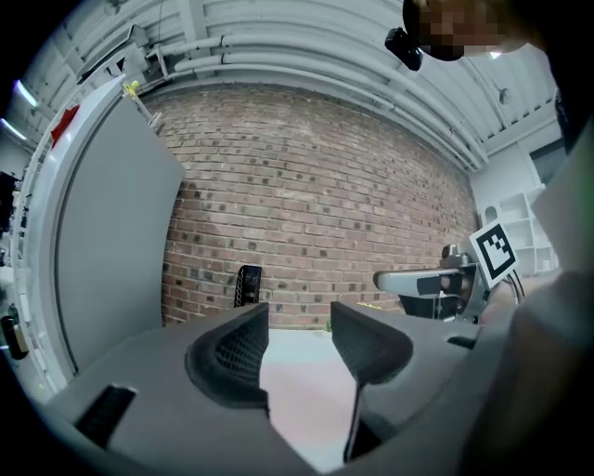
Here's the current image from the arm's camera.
The holder at (247, 284) — depth? A rough figure will do. Use a full sentence.
The holder at (247, 284) has a depth from the camera of 63 centimeters.
Pixel (295, 359) — depth? A rough figure will do. Use a full sentence.
Pixel (295, 359) has a depth from the camera of 41 centimeters.
Pixel (347, 232) — depth? A rough figure will do. Use a full sentence.
Pixel (347, 232) has a depth from the camera of 76 centimeters.
Pixel (286, 209) — depth? A rough figure will do. Use a full sentence.
Pixel (286, 209) has a depth from the camera of 72 centimeters.
Pixel (320, 238) — depth? A rough figure will do. Use a full sentence.
Pixel (320, 238) has a depth from the camera of 73 centimeters.
Pixel (225, 145) — depth? A rough figure will do. Use a full sentence.
Pixel (225, 145) has a depth from the camera of 70 centimeters.
